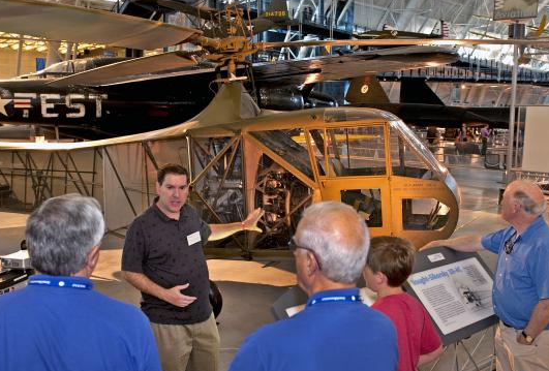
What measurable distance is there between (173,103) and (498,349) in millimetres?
8719

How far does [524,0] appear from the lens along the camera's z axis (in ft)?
29.2

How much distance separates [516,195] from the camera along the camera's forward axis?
118 inches

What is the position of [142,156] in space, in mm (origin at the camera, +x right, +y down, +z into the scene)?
(-1696, -370, 7244)

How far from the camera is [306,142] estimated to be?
6.18 m

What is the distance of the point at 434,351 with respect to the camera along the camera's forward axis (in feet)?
7.63

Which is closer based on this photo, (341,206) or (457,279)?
(341,206)

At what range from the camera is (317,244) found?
164 cm

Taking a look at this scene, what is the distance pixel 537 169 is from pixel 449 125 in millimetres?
7854

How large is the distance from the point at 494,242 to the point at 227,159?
379cm

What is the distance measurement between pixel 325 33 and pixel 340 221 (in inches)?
1223

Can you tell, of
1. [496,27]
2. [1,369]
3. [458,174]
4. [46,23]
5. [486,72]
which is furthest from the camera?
[496,27]

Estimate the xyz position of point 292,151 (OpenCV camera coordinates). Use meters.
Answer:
(0.20, -0.39, 6.37)

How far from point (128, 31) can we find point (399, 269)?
4051 millimetres

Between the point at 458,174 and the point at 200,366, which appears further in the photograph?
the point at 458,174

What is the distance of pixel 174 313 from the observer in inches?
136

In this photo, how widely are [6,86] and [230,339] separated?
679 centimetres

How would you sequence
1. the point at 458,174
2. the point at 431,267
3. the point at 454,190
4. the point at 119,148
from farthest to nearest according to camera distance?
the point at 458,174
the point at 119,148
the point at 454,190
the point at 431,267

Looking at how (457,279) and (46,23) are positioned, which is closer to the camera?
(457,279)

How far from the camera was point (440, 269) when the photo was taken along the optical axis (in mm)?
3411

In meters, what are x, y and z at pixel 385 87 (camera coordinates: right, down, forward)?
(7.52, -6.67, 38.26)

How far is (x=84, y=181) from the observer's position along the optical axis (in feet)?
24.4

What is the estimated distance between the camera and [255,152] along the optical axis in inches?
256
